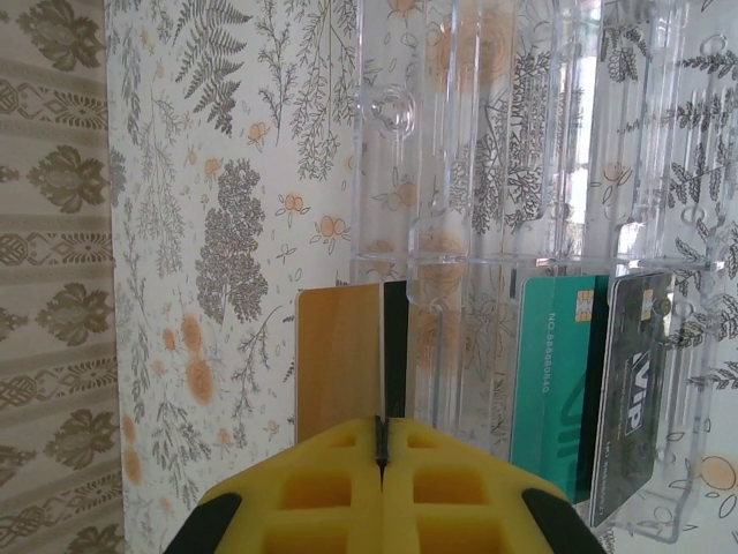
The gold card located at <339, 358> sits 121mm from the camera.
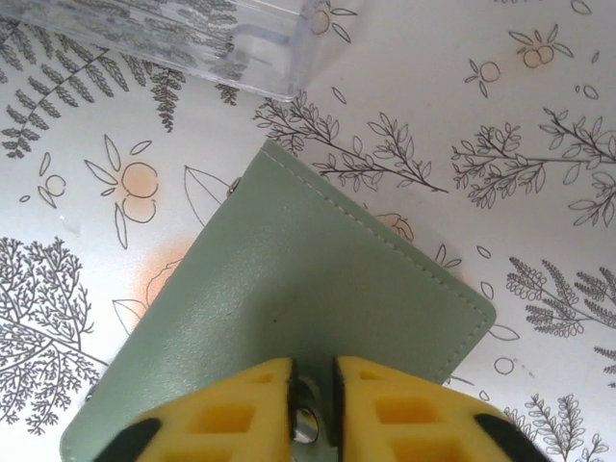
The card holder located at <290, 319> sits 92mm from the camera.
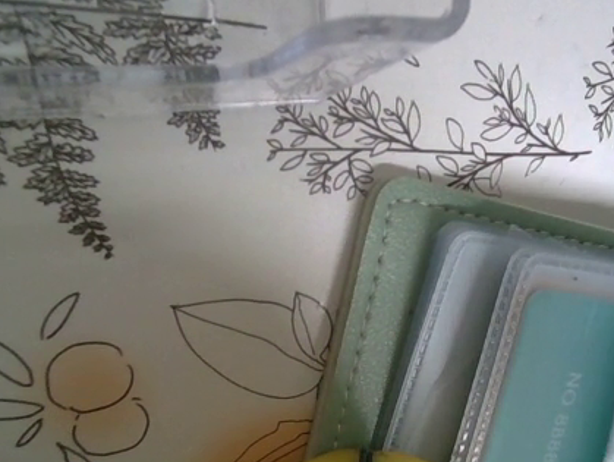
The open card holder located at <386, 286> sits 87mm from the camera.
